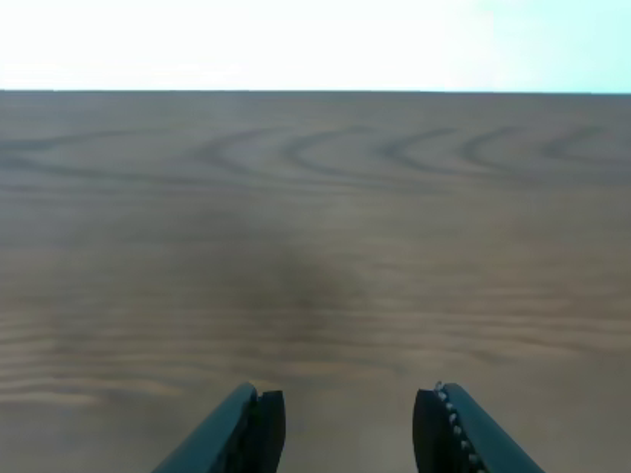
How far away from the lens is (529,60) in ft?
1.931

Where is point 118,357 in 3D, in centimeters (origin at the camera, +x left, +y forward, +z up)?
(15.7, 40.7, -9.7)

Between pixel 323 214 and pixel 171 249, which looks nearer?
pixel 171 249

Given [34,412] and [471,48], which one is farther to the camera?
[471,48]

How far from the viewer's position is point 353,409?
39.3 centimetres

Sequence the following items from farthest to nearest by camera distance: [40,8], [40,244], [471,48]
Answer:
[471,48]
[40,8]
[40,244]

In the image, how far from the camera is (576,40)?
570 mm

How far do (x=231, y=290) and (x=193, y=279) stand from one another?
0.036 metres

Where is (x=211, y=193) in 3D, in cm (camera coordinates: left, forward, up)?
(10.3, 50.5, 4.3)

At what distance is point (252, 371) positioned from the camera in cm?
40.6

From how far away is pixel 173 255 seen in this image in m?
0.463

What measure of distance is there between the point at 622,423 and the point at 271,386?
0.295m

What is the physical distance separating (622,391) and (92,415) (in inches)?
17.13

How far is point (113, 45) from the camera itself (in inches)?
21.15

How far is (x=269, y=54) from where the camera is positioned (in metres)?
0.559

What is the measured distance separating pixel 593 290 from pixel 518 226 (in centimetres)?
9.6

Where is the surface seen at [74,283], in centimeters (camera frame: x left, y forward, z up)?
(20.7, 44.1, -4.0)

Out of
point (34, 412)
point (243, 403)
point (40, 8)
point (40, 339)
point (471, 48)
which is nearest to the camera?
point (243, 403)

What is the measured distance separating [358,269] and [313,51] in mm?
260

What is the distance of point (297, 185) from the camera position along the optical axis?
0.519 meters

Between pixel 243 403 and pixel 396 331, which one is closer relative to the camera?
pixel 243 403

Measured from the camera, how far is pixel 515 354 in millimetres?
426

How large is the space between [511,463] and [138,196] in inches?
19.04
